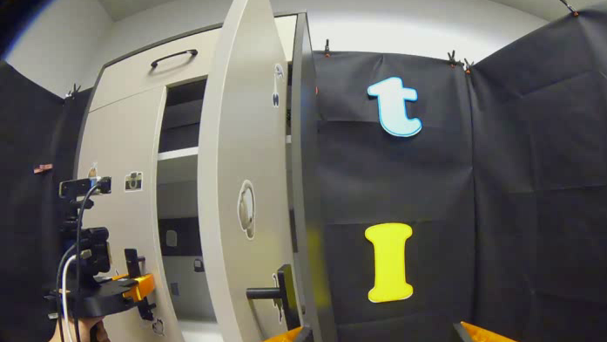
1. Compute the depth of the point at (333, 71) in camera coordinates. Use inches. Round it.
I'd say 21 inches.
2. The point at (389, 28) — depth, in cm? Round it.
The camera is 62 centimeters from the point at (389, 28).
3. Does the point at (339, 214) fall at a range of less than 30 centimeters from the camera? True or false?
False.
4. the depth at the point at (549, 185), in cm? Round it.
About 30 centimeters.
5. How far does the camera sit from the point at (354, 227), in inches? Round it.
Its depth is about 18 inches.
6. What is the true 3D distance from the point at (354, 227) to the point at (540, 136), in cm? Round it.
About 36 centimeters, straight-line.
